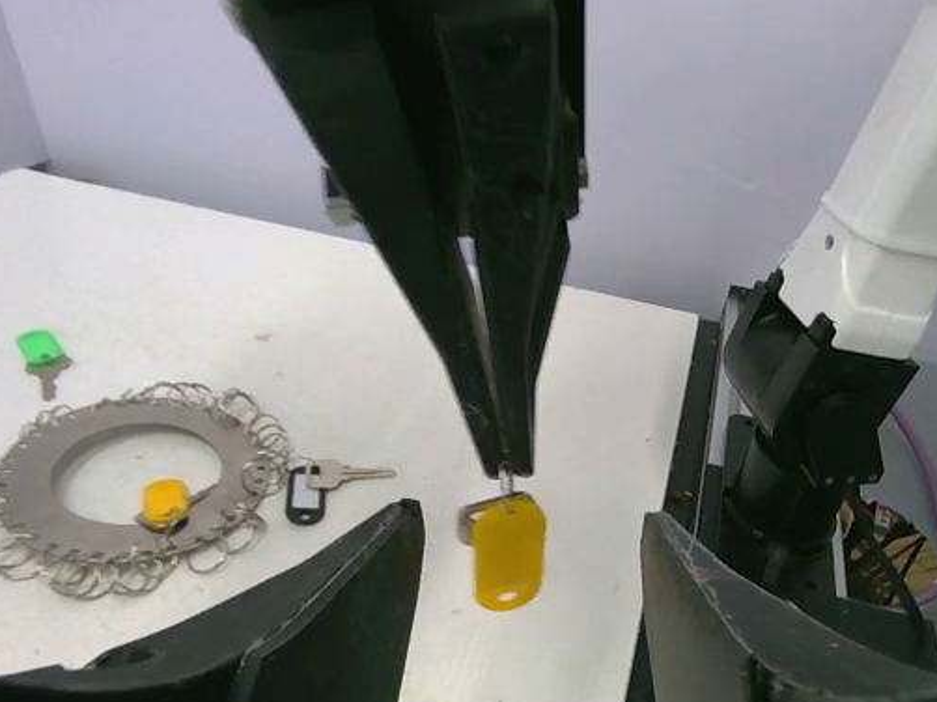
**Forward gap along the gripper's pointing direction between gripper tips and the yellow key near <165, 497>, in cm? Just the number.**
14.8

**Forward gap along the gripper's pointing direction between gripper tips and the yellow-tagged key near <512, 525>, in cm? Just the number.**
3.2

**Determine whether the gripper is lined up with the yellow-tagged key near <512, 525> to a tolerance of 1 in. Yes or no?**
no

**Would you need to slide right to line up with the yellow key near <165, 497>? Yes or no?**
no

